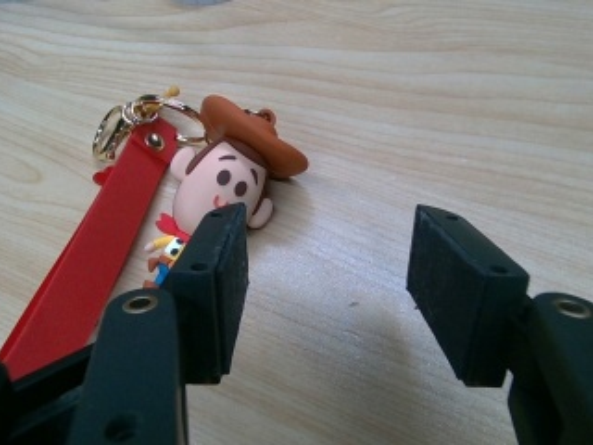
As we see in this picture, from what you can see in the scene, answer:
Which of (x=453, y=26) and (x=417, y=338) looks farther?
(x=453, y=26)

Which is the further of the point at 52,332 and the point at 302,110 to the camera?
the point at 302,110

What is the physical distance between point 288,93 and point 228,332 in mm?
129

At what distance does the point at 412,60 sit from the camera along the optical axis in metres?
0.185

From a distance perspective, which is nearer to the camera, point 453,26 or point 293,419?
point 293,419

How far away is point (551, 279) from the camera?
12.5 cm

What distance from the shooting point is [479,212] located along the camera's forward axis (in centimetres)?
13.9

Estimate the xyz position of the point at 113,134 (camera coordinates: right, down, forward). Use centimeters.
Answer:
(-7.1, -3.4, 15.6)

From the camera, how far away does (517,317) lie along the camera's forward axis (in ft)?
0.231

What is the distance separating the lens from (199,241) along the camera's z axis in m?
0.080

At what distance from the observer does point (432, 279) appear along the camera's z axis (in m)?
0.088

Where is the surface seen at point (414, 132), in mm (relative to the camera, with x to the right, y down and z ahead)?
(47, -36, 161)

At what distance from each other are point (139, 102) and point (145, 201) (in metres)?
0.038

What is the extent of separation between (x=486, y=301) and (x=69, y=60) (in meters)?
0.223

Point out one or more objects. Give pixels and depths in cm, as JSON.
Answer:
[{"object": "keychain", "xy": [223, 182], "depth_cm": 12.4}, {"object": "red strap", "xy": [84, 266], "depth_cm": 12.4}]

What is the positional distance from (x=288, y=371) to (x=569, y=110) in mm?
150

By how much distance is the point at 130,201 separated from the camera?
0.461 ft

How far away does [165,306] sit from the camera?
6.6 cm
